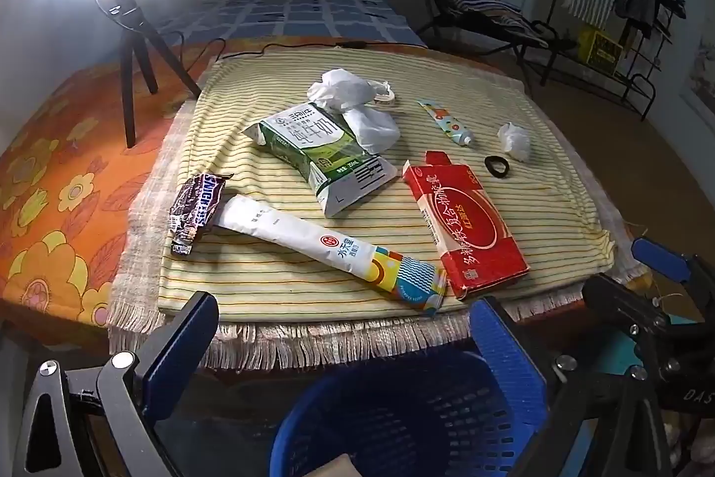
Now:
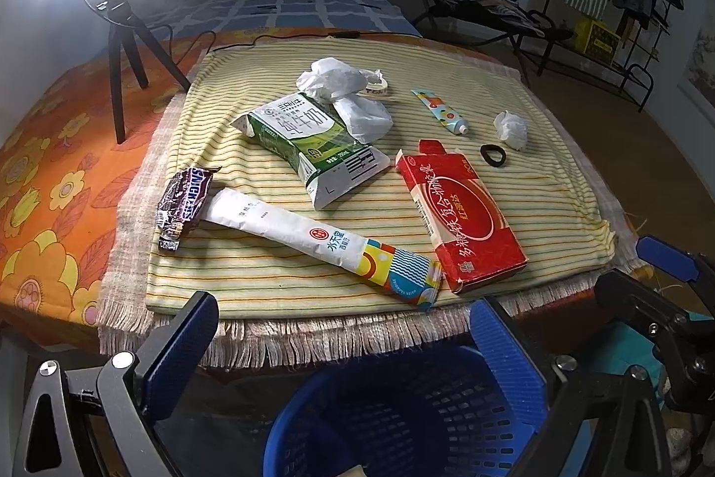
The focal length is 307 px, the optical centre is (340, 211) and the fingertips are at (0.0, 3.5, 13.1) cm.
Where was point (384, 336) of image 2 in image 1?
[391, 340]
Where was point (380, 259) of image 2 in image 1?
[388, 266]
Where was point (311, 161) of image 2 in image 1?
[322, 170]
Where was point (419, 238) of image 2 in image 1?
[425, 246]
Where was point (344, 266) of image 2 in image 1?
[354, 272]
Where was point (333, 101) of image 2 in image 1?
[343, 112]
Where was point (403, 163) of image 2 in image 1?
[410, 173]
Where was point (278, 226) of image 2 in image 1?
[289, 233]
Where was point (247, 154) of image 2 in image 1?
[258, 162]
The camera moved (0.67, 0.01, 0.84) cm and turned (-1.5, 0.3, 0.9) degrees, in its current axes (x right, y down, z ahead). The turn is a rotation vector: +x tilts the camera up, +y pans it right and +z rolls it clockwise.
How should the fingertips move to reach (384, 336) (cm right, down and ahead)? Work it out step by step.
In image 1: (391, 340)
Lens distortion: small
Corrected for the turn = (391, 340) rotated by (1.5, -0.3, -0.9) degrees = (391, 330)
Disparity in x = 391 - 384 = 7 px, too small to triangulate
Depth by eye ≈ 20.6 cm
Right of the camera ≈ 3.2 cm
Down from the camera ≈ 9.0 cm
From the fingertips = (right, down, depth) - fingertips = (3.2, 9.0, 20.6) - (0.0, 3.5, 13.1) = (3.2, 5.5, 7.5) cm
If I closed now, would that point be between the fingertips? no
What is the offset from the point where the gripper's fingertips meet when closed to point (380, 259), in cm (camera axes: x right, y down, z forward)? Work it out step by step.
In image 1: (388, 266)
Lens distortion: small
Corrected for the turn = (388, 266) rotated by (1.5, -0.3, -0.9) degrees = (387, 257)
Disparity in x = 387 - 380 = 7 px, too small to triangulate
Depth by eye ≈ 22.5 cm
Right of the camera = (x - centre x) * depth / focal length = (380 - 340) * 22.5 / 307 = 2.9 cm
Down from the camera = (y - centre y) * depth / focal length = (259 - 211) * 22.5 / 307 = 3.5 cm
From the fingertips = (right, down, depth) - fingertips = (2.9, 3.5, 22.5) - (0.0, 3.5, 13.1) = (2.9, 0.0, 9.4) cm
If I closed now, would that point be between the fingertips? no
